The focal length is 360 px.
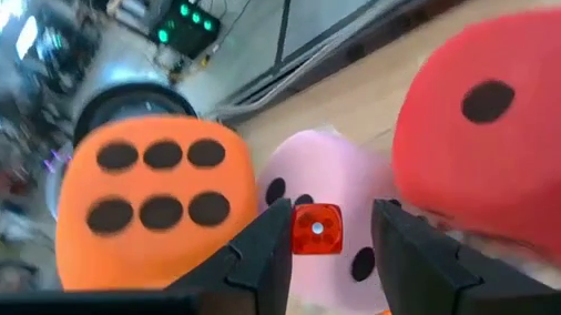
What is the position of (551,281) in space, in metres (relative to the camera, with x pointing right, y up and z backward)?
(0.119, -0.054, -0.151)

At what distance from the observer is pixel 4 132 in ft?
14.392

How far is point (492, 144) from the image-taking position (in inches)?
4.48

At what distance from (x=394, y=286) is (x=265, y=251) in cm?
3.6

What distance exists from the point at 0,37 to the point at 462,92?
5162 millimetres

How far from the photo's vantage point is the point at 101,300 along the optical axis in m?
0.036

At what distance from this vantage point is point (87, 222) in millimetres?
144

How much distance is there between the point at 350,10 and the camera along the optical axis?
1.783 m

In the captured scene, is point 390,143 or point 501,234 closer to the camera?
point 501,234

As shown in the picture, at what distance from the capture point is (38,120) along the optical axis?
453.7 cm

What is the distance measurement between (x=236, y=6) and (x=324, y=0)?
135.5cm

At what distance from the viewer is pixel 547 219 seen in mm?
106

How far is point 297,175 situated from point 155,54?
13.662ft

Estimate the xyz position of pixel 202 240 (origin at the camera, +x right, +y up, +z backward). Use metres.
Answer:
(-0.031, -0.033, -0.147)

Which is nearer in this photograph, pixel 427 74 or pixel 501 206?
pixel 501 206

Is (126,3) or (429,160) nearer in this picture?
(429,160)

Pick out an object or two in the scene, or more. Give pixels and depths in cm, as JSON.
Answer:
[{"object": "tiny red cube", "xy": [315, 229], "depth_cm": 10.2}, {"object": "red die", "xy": [537, 144], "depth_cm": 10.4}]

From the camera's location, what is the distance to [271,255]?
7.1 centimetres
